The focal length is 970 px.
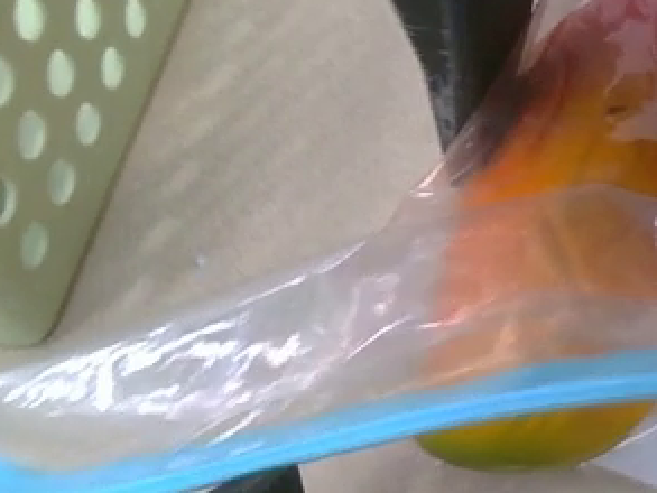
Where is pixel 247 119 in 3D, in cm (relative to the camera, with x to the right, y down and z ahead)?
(-1.7, -3.0, 24.7)

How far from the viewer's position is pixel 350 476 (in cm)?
19.7

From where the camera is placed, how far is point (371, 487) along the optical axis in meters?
0.196

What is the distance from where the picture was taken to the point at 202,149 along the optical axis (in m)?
0.244

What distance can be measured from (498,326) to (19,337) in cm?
11.0

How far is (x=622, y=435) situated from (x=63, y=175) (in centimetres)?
12.5

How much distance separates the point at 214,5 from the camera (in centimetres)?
26.7

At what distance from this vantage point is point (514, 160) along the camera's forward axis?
162 mm

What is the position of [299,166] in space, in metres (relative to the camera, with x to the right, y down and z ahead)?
(-0.005, -0.018, 0.238)

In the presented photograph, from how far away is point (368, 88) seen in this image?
24.8 centimetres

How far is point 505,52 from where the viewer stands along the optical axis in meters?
0.168

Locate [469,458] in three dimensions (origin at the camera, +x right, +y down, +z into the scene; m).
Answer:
(0.025, 0.038, 0.171)

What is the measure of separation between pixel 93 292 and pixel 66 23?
0.056m

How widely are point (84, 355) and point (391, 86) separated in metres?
0.095

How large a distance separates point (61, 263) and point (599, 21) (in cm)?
12.2

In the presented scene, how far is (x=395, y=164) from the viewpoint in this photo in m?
0.235

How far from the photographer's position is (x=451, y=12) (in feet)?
0.457
